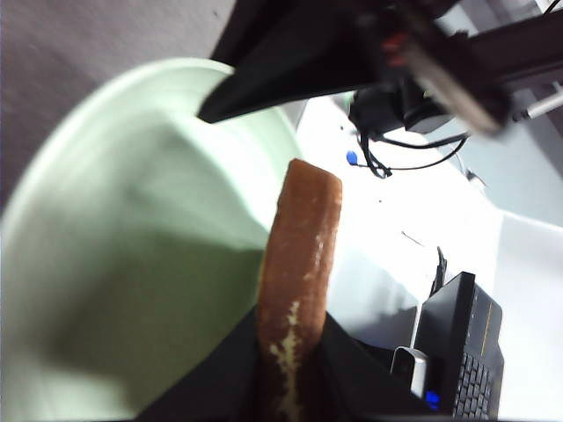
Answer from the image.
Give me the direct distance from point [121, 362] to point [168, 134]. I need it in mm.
84 mm
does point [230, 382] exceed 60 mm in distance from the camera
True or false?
true
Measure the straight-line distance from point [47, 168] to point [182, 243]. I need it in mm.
74 mm
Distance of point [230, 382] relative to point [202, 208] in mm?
109 mm
